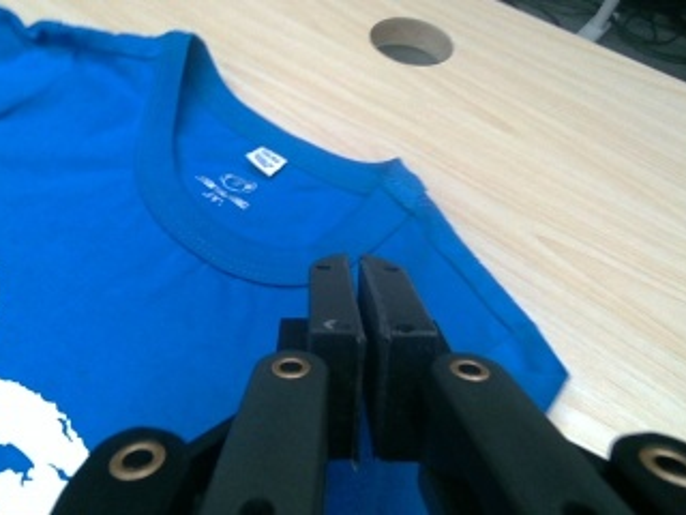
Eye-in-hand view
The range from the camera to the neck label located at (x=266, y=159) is 21 cm.
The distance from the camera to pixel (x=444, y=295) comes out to 18 cm.
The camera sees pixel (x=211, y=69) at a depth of 22 cm.
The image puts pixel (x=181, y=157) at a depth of 20 cm.
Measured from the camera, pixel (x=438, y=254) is 18 cm away.
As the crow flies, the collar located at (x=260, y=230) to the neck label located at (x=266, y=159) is 4 cm.
